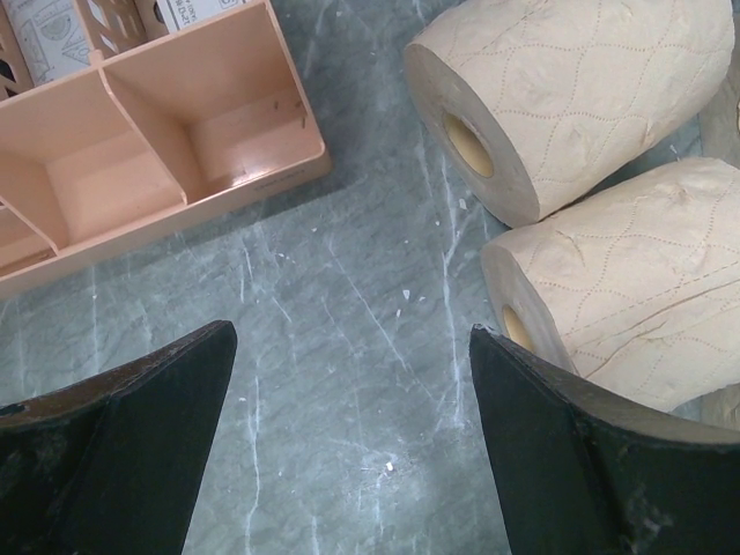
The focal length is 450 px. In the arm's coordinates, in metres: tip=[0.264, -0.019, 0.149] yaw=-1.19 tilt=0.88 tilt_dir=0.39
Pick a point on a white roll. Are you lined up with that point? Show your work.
White roll: pixel (618, 288)
Spot straight below the gripper: (378, 312)
Gap right in the picture ≈ 0.100 m
Gap up in the picture ≈ 0.015 m
Picture right, in the arm's axes = (cos(yaw), sin(yaw)) = (cos(-1.19), sin(-1.19)) = (0.372, -0.928)
Picture up, in the arm's axes = (-sin(yaw), cos(yaw)) = (0.928, 0.372)
Move = gap right × picture right + gap up × picture up = 0.100 × (0.372, -0.928) + 0.015 × (0.928, 0.372) = (0.051, -0.087) m
New position = tip + move = (0.264, -0.019) + (0.051, -0.087) = (0.315, -0.106) m
Length of the move = √(0.051² + (-0.087)²) = 0.101 m
Lined up (within 0.02 m)? 0.101 ≥ 0.02, so no
